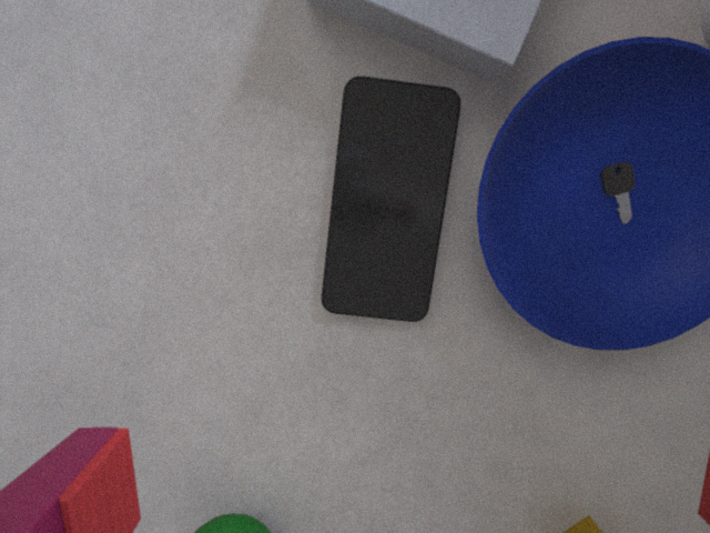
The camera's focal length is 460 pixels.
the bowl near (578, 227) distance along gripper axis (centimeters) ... 21.9
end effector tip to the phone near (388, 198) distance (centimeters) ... 21.4
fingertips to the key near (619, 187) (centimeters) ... 26.5
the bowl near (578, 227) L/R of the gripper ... right
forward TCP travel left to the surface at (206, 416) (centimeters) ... 21.4
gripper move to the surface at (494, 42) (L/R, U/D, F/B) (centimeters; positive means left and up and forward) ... [-5.8, 10.4, 18.2]
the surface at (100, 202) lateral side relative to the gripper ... left
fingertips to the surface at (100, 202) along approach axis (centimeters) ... 21.6
